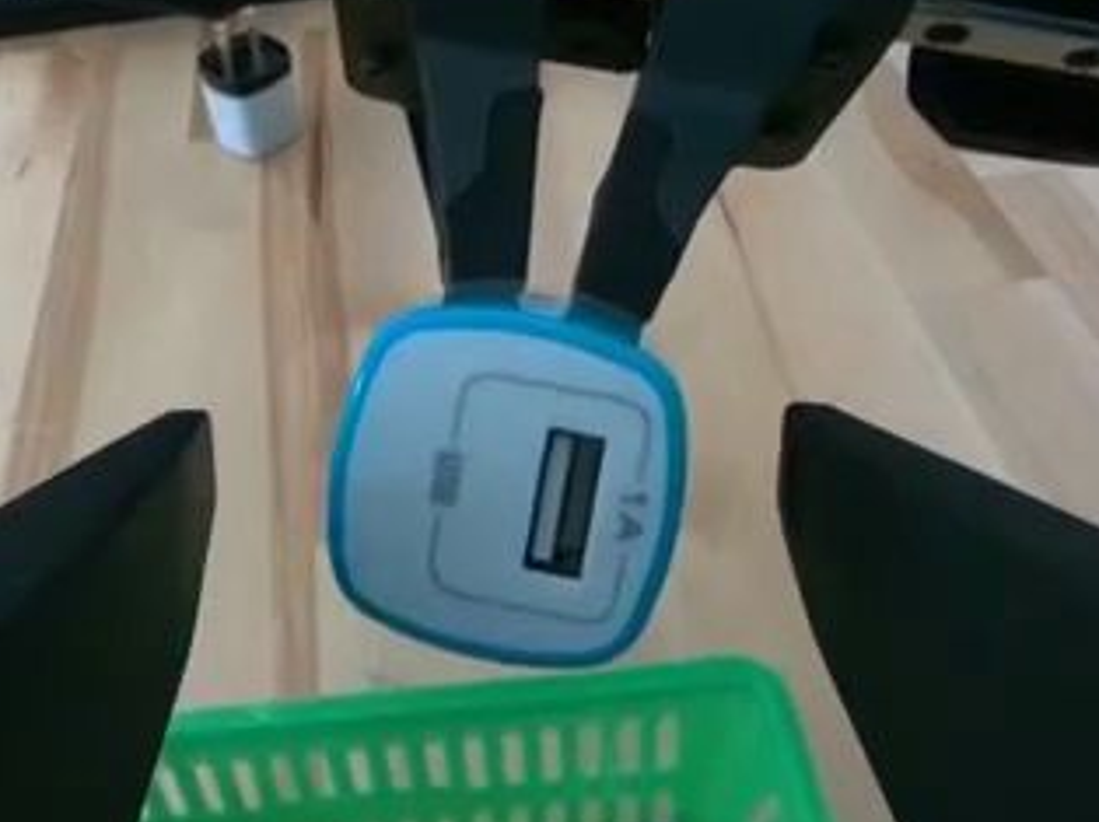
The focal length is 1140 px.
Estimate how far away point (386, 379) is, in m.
0.094
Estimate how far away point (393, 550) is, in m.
0.094
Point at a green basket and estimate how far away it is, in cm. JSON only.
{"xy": [425, 778], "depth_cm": 20.8}
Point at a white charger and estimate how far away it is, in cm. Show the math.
Position in the image: (509, 449)
Opposite edges: (482, 654), (532, 305)
Span in the image = sqrt((532 - 482)^2 + (654 - 305)^2) = 353 px
Actual span ≈ 2.9 cm
Distance from the camera = focal length * actual span / span in the image = 1140 * 2.9 / 353 = 9.4 cm
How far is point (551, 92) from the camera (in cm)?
42.5
